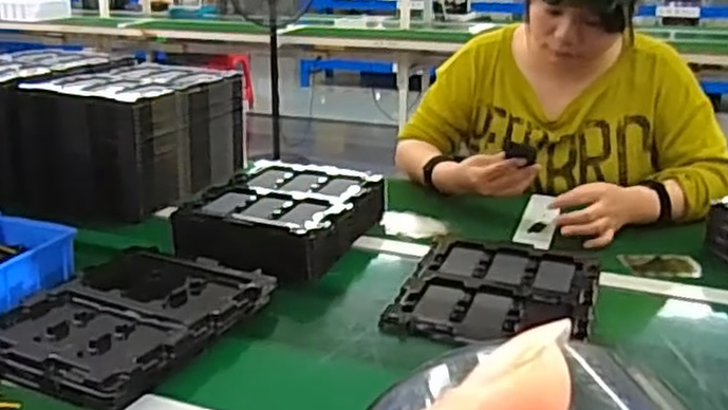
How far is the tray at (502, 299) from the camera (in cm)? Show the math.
Edge pixels: (384, 310), (590, 327)
Real size ≈ 25.2 cm
Size in pixels = sqrt((590 - 384)^2 + (327 - 310)^2) = 207 px
Focal length ≈ 750 px
Distance from the camera = focal length * real size / size in pixels = 750 * 25.2 / 207 = 91.3 cm
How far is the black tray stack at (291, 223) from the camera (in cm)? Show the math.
Edge pixels: (172, 212), (369, 232)
Real size ≈ 28.7 cm
Size in pixels = sqrt((369 - 172)^2 + (232 - 212)^2) = 198 px
Distance from the camera = focal length * real size / size in pixels = 750 * 28.7 / 198 = 108.7 cm
